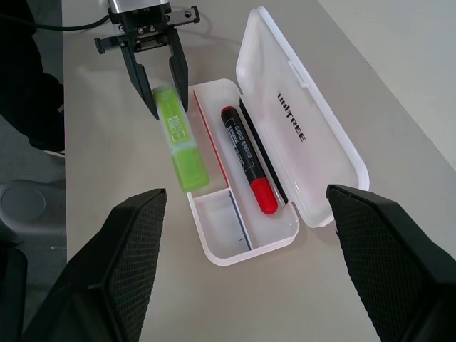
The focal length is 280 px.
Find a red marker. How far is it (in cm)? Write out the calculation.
Position in the image: (249, 160)
Edge pixels: (241, 164), (257, 157)
Span in pixels = sqrt((257 - 241)^2 + (164 - 157)^2) = 17 px
Real span ≈ 1.7 cm
Depth = focal length * real span / span in pixels = 280 * 1.7 / 17 = 28.0 cm
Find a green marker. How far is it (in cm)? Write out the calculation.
Position in the image: (187, 159)
Edge pixels: (168, 141), (191, 134)
Span in pixels = sqrt((191 - 168)^2 + (141 - 134)^2) = 24 px
Real span ≈ 2.1 cm
Depth = focal length * real span / span in pixels = 280 * 2.1 / 24 = 24.5 cm
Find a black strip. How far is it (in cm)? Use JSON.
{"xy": [268, 163], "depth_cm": 28.2}
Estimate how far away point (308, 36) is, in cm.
40.8
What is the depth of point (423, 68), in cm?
37.8
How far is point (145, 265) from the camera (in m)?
0.077
